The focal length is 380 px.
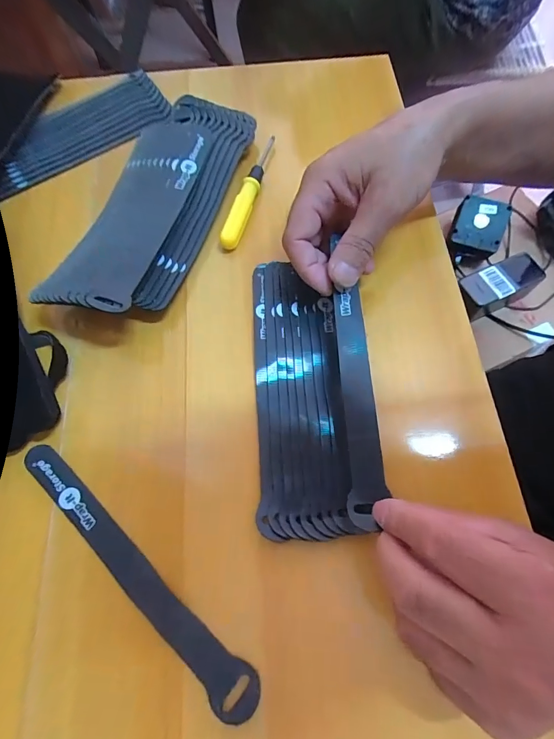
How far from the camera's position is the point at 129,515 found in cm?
24.1

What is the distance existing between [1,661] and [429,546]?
0.257 metres

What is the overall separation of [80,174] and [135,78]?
124 mm

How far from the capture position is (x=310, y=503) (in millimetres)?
234

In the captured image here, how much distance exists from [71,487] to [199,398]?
0.324ft

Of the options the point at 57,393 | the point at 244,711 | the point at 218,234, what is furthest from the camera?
the point at 218,234

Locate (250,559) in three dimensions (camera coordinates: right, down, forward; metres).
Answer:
(-0.016, 0.117, 0.231)

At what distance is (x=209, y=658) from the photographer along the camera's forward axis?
21.0 cm

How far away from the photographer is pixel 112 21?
3.986 feet

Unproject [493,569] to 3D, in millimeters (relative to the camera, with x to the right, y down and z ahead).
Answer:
(91, 84, 159)

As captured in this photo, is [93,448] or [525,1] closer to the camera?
[93,448]

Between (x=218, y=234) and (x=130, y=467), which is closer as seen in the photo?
(x=130, y=467)

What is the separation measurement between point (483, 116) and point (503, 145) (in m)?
0.038

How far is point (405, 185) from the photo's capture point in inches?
9.33

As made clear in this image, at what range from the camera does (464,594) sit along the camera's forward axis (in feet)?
0.534

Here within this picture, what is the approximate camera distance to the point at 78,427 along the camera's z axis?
263 mm

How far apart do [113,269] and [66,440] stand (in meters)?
0.124

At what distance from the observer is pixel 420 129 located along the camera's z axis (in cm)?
23.0

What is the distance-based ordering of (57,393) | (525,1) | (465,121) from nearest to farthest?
(465,121)
(57,393)
(525,1)

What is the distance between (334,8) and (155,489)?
681 mm

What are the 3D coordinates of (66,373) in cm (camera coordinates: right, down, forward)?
(-15.4, 0.3, 27.6)

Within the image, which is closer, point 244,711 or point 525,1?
point 244,711

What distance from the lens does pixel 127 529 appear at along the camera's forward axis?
0.777 feet
